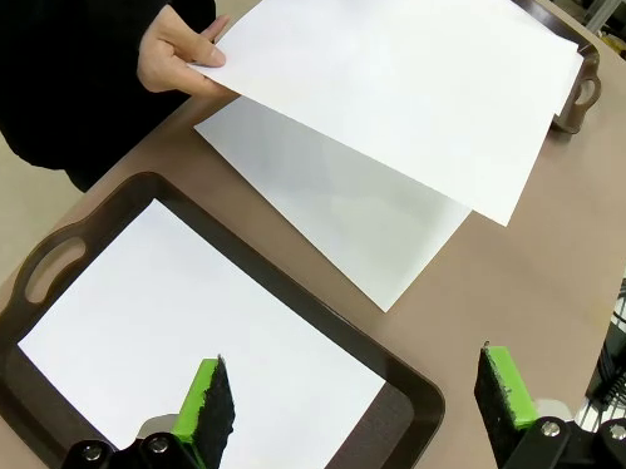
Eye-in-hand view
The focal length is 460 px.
point (427, 268)-point (257, 415) closer to camera = point (257, 415)
point (553, 366)-point (267, 464) closer to camera = point (267, 464)
point (4, 245)-point (259, 341) closer to camera = point (259, 341)
camera-to-point (57, 198) distance = 1.339 m
point (259, 341) / point (427, 268) distance = 0.197 m
point (257, 415) to point (267, 464) dist = 0.047 m
